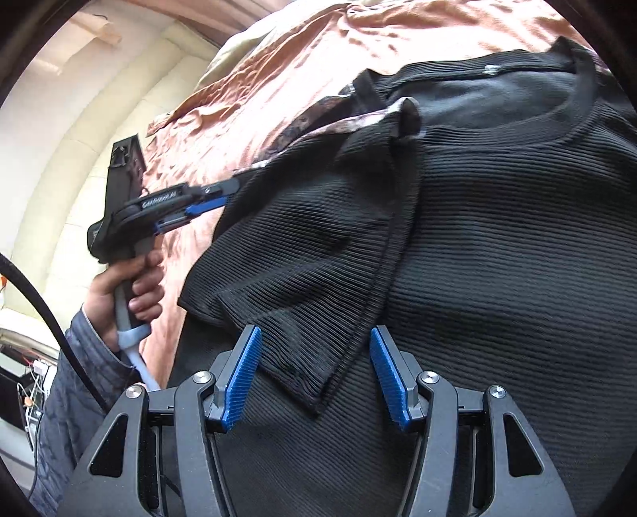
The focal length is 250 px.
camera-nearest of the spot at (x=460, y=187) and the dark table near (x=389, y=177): Not found
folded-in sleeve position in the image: (x=302, y=278)
